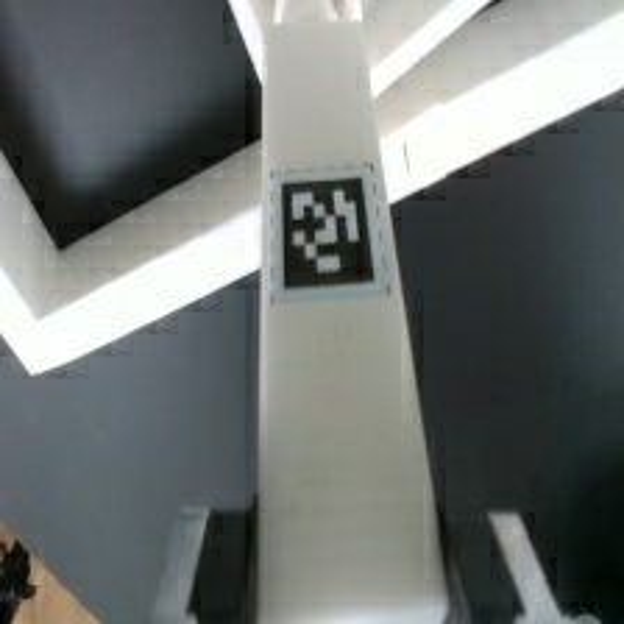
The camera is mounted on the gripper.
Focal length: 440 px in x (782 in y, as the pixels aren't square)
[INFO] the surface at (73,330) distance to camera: 9in
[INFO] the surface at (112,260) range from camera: 9in
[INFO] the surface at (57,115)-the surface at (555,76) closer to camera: The surface at (555,76)
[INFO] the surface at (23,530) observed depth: 14in
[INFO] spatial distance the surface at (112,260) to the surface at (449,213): 7in
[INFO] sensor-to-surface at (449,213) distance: 10in
